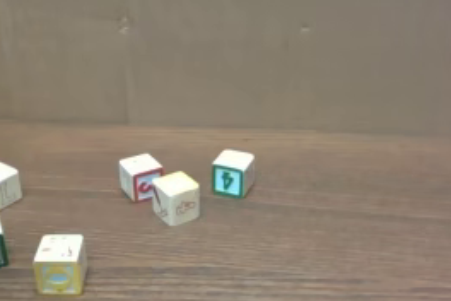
If the arm must stay on the far side of the red-and-white cube at (139, 168) from the cream cube at (62, 255), which side of the red-and-white cube at (139, 168) should it be on, right or left?
Answer:
right
Would the cream cube at (62, 255) appear on the right or left if this photo were shown unmirrored?
Answer:
left
